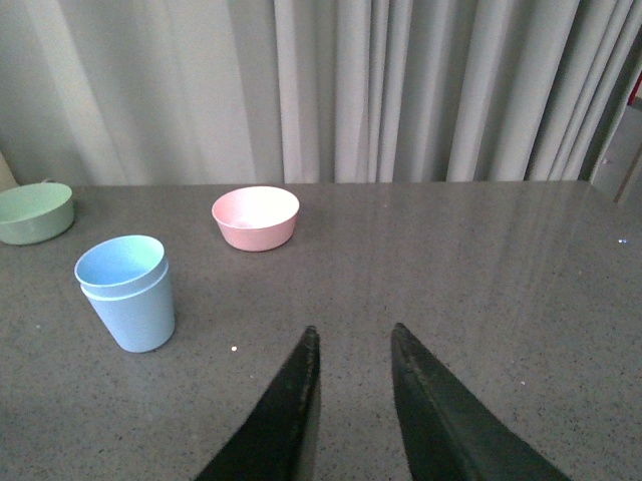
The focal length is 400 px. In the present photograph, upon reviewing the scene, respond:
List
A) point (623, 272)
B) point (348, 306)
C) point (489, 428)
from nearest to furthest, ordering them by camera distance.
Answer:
point (489, 428), point (348, 306), point (623, 272)

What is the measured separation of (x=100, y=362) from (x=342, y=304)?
254 millimetres

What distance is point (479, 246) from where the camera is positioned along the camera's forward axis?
1.823ft

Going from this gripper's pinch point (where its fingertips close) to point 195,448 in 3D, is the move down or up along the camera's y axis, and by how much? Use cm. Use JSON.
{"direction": "down", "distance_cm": 13.9}

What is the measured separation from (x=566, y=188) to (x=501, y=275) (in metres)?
0.33

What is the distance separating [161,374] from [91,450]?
3.15 inches

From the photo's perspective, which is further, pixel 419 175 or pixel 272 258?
pixel 419 175

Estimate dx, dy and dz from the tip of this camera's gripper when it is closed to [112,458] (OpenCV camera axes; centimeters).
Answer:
(-17.0, 14.4, 20.8)

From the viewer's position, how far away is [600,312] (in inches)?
17.46

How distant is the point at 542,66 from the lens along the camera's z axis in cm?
59.8

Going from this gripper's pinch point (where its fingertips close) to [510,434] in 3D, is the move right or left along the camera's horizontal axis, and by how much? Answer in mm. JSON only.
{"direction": "right", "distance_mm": 23}

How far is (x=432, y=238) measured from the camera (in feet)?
1.87

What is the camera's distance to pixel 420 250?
546mm

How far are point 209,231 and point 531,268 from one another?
0.45m

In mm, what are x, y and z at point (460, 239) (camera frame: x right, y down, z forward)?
(199, -7, 568)

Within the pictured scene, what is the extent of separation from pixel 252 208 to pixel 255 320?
0.730 feet

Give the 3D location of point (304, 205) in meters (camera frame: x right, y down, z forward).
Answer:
(-0.028, -0.064, 0.655)

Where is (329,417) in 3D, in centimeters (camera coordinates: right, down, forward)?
(0.7, 14.6, 33.7)

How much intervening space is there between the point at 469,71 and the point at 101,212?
2.067 ft

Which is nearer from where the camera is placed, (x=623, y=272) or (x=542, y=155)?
(x=623, y=272)

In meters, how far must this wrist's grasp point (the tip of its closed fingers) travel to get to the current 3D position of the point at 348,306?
0.36

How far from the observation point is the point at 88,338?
41.4 centimetres

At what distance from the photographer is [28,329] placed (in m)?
0.42

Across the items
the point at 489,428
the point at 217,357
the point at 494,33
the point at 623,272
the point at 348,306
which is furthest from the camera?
the point at 494,33

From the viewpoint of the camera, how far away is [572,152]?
69.5 cm

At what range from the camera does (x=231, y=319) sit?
43.6cm
